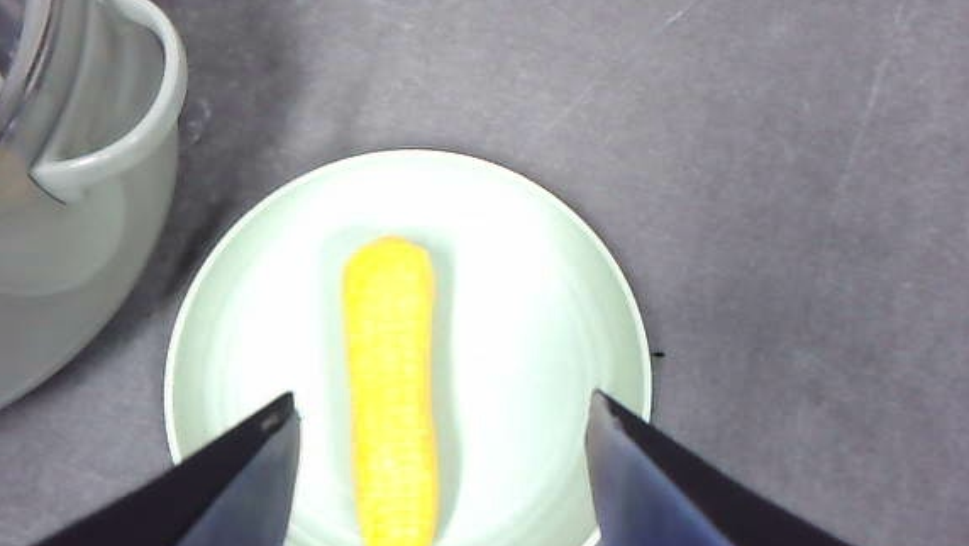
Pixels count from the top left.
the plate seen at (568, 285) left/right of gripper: right
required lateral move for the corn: left
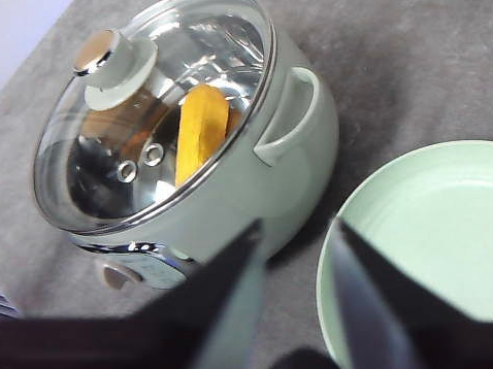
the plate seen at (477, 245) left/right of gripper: right
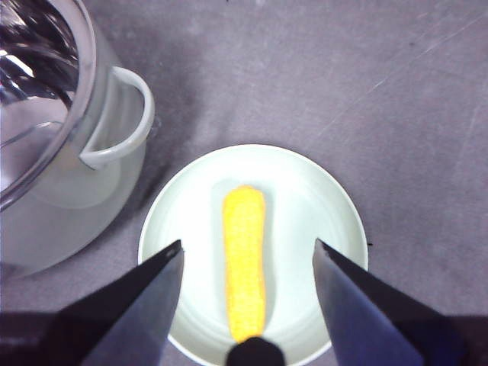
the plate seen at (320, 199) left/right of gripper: right
